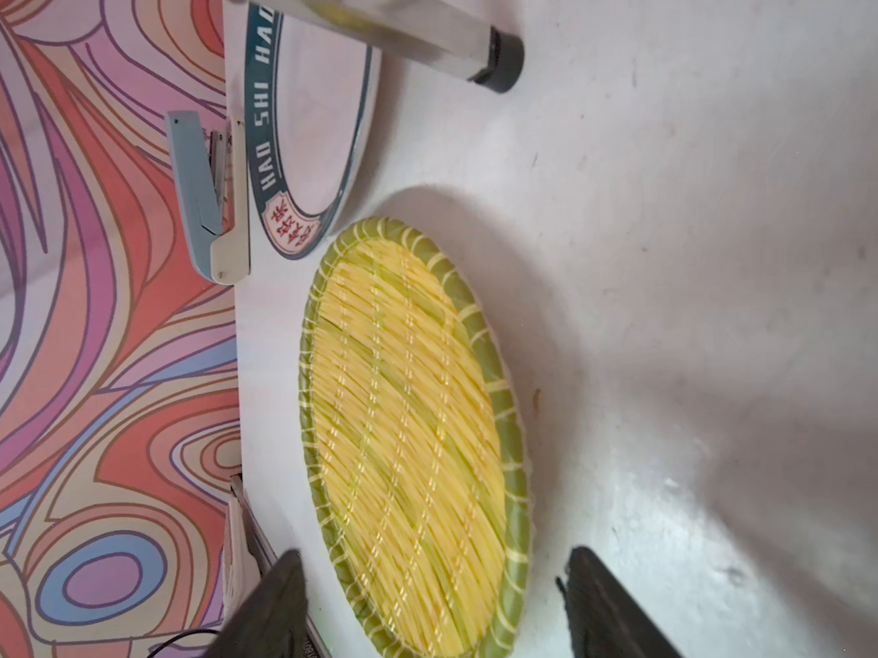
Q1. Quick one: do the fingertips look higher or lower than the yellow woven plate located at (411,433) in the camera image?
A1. lower

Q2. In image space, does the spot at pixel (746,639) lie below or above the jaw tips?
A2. below

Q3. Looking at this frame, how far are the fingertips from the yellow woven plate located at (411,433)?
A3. 3.8 inches

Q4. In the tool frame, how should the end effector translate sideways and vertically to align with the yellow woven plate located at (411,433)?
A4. 0.2 inches to the left / 1.5 inches down

